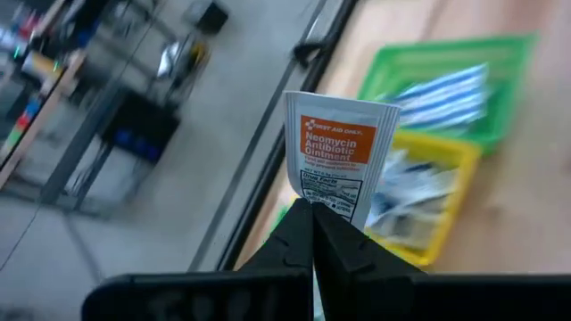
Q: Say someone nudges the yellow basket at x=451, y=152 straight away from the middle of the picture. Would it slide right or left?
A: right
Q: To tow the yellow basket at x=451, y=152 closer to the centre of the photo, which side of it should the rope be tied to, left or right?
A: left
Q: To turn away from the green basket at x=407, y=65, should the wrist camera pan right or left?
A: left
